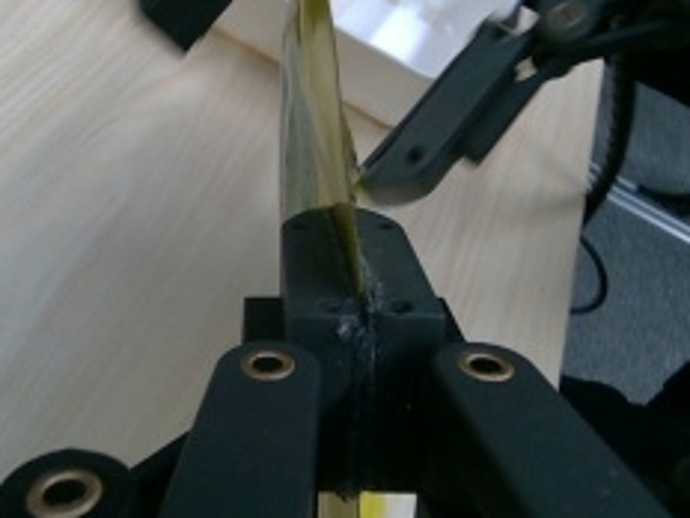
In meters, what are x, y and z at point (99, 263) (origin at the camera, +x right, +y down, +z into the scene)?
(-0.108, 0.002, 0.274)

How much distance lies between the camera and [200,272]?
290 mm

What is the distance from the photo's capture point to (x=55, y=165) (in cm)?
29.1

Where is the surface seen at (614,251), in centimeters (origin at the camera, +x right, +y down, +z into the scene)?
(54.3, -1.8, 137.5)

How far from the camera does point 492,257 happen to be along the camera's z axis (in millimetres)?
356

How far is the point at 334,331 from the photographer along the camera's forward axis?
8.3 centimetres

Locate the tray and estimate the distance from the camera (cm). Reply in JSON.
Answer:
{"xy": [414, 4], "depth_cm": 45.1}

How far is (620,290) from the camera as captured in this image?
1.32m

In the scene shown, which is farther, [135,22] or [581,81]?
[581,81]

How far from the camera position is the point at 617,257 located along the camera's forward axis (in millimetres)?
1366

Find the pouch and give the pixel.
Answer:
[322, 87]

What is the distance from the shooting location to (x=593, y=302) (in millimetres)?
1277

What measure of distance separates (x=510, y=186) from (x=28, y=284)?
0.887ft

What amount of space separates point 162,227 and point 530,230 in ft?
0.68

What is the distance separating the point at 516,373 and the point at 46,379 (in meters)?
0.22

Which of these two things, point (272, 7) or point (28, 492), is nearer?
point (28, 492)

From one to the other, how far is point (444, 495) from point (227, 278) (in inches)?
8.81

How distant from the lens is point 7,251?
261mm

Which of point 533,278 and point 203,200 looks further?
point 533,278
